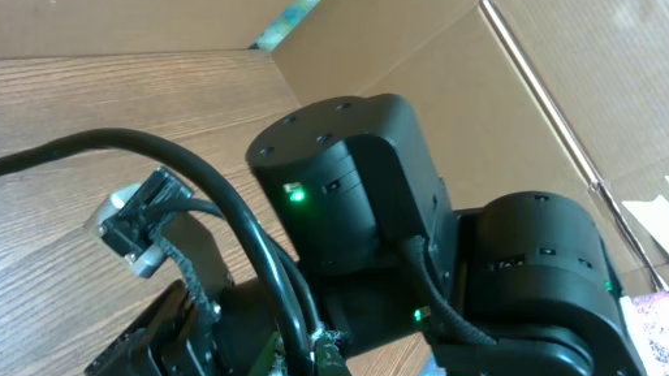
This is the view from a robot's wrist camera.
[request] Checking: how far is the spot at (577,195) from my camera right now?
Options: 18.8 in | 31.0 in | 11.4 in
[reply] 31.0 in
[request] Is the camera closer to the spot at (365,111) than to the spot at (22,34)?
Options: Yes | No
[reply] Yes
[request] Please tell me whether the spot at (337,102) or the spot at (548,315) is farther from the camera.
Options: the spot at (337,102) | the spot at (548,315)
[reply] the spot at (337,102)
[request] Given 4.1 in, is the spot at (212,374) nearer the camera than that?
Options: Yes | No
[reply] No
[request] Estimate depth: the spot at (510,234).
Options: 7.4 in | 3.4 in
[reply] 7.4 in
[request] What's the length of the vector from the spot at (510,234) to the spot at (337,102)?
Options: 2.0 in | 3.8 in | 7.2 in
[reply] 3.8 in
